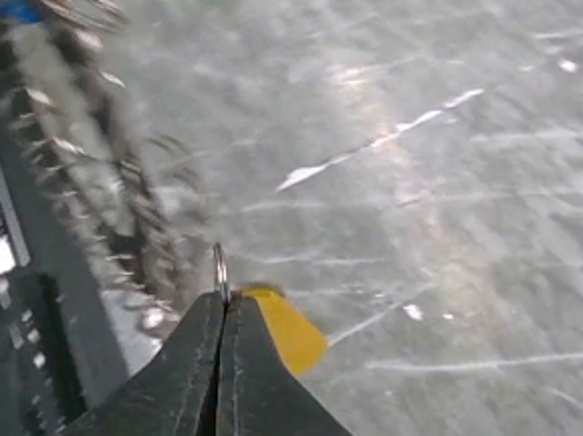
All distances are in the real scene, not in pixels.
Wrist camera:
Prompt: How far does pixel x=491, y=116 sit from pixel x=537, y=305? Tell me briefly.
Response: The Euclidean distance from pixel x=537, y=305 to pixel x=491, y=116 measures 9.5 cm.

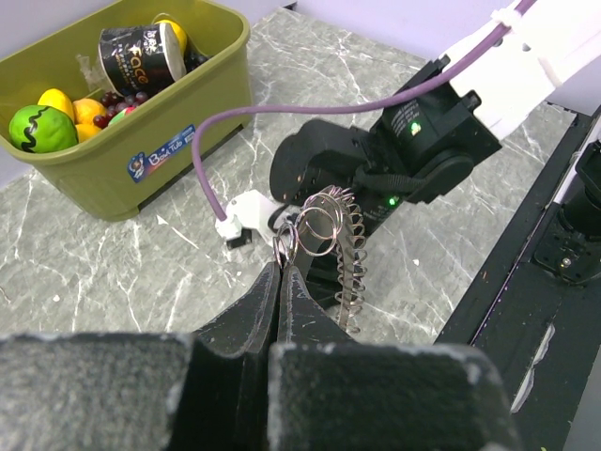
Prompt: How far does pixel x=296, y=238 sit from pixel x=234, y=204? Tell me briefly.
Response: The Euclidean distance from pixel x=234, y=204 to pixel x=296, y=238 measures 20.6 cm.

